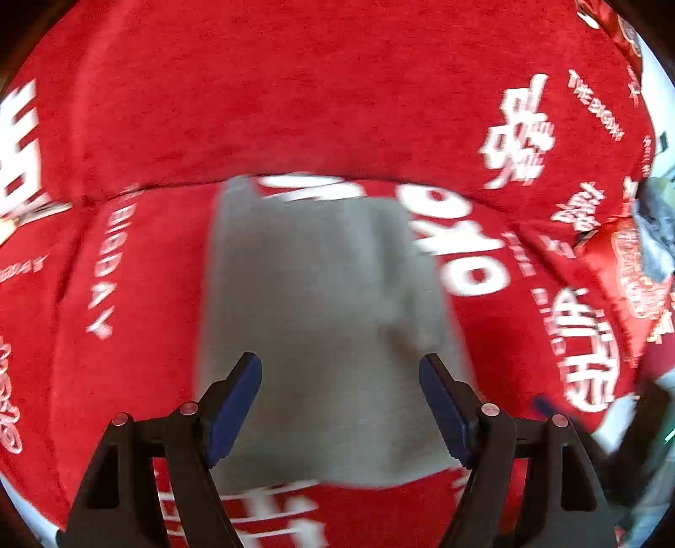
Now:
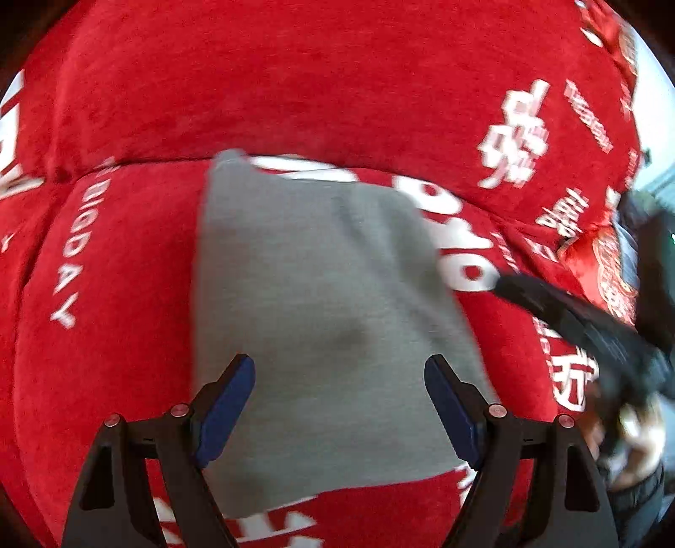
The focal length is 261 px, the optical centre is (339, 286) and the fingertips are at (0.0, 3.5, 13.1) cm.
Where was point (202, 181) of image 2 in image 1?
[215, 204]
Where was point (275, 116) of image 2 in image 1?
[276, 139]
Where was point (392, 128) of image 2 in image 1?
[390, 140]
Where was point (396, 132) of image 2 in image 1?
[394, 144]
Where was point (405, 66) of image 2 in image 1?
[394, 79]
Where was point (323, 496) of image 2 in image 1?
[323, 484]
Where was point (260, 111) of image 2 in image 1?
[262, 136]
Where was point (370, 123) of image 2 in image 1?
[366, 138]
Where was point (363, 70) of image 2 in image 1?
[353, 88]
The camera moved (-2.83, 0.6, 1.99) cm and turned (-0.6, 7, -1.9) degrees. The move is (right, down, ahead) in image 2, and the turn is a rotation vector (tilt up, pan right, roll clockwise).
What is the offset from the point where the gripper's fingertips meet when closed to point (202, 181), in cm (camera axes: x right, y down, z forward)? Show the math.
Same point in image 1: (215, 204)
Lens distortion: too large to triangulate
Estimated depth ≈ 24.3 cm
Right of the camera ≈ -15.1 cm
Down from the camera ≈ -11.6 cm
From the fingertips = (right, down, depth) - fingertips = (-15.1, -11.6, 24.3) - (0.0, 3.5, 13.1) = (-15.1, -15.1, 11.2) cm
Would the fingertips close on that exact spot? no
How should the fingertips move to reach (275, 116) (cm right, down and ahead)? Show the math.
Same point in image 1: (276, 139)
Lens distortion: too large to triangulate
Estimated depth ≈ 21.7 cm
Right of the camera ≈ -6.4 cm
Down from the camera ≈ -17.2 cm
From the fingertips = (right, down, depth) - fingertips = (-6.4, -17.2, 21.7) - (0.0, 3.5, 13.1) = (-6.4, -20.7, 8.6) cm
Would the fingertips close on that exact spot? no
